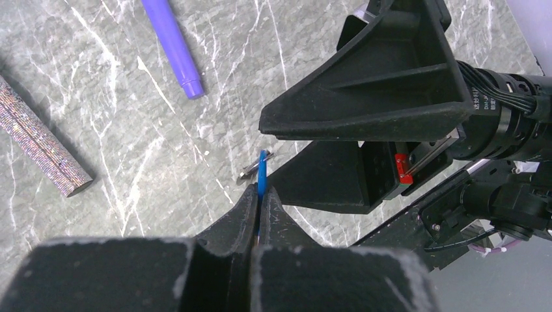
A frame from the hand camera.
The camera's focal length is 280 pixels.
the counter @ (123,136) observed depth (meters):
0.417
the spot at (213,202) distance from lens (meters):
0.437
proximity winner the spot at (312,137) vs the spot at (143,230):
spot at (312,137)
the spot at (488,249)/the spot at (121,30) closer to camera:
spot at (121,30)
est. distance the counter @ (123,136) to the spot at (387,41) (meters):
0.397
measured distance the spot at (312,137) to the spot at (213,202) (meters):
0.344
